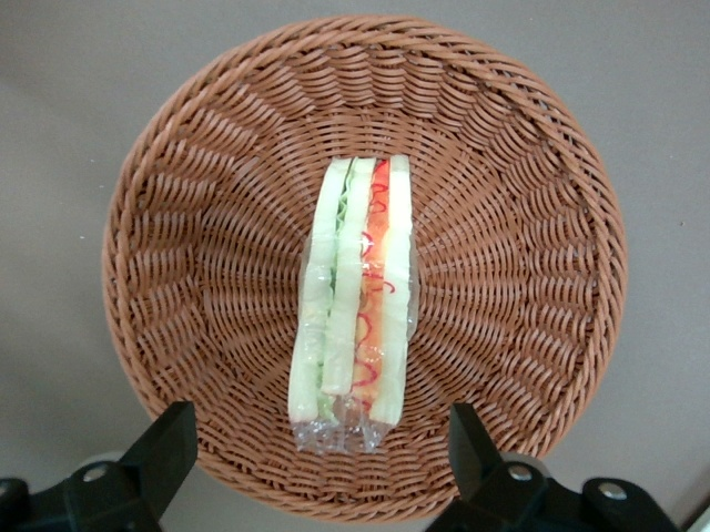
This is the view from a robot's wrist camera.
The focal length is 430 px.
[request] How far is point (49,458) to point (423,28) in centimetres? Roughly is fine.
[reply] Approximately 40 cm.
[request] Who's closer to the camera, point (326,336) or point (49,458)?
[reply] Point (326,336).
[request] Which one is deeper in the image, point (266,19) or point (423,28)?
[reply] Point (266,19).
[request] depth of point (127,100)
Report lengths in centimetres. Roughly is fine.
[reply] Approximately 28 cm.
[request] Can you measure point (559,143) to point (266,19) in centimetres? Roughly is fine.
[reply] Approximately 19 cm.
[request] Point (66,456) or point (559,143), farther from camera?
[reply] Point (66,456).
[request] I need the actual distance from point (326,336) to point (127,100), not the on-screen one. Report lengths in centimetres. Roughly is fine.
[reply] Approximately 22 cm.
